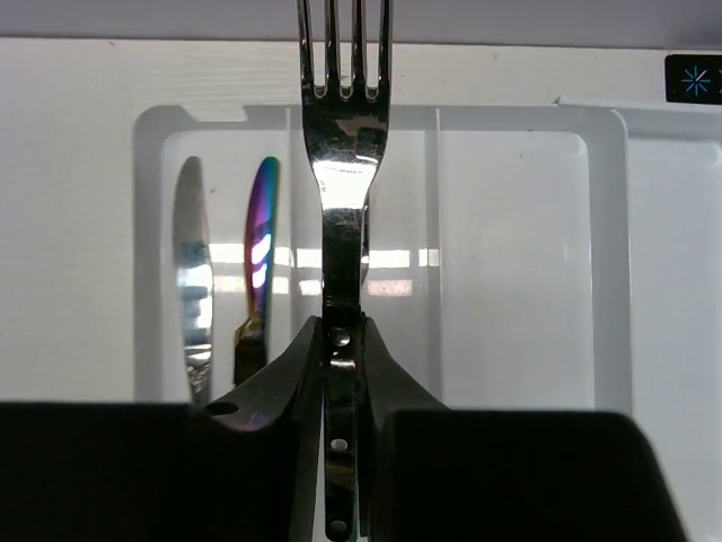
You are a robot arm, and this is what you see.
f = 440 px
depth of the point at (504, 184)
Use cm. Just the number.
26.9

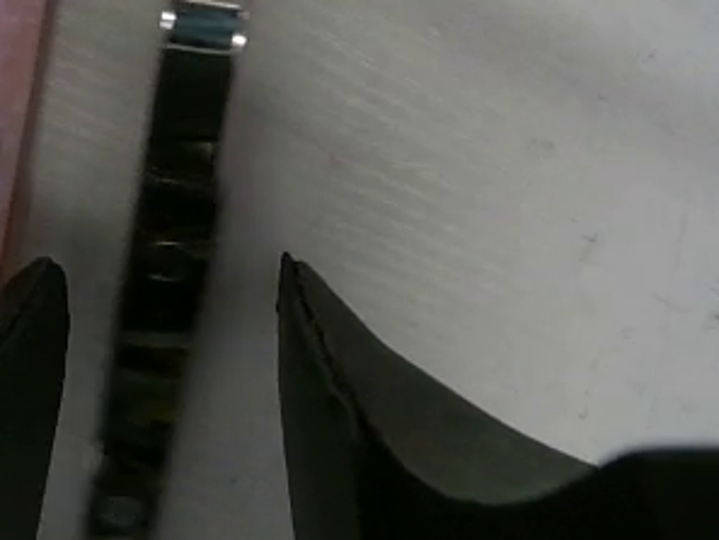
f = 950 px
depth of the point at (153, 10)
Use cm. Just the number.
13.3

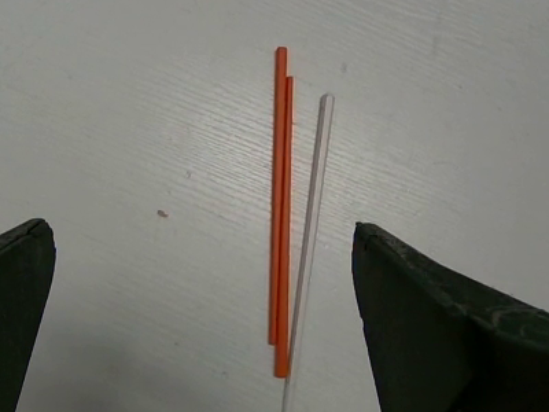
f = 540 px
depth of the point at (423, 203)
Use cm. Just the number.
35.7

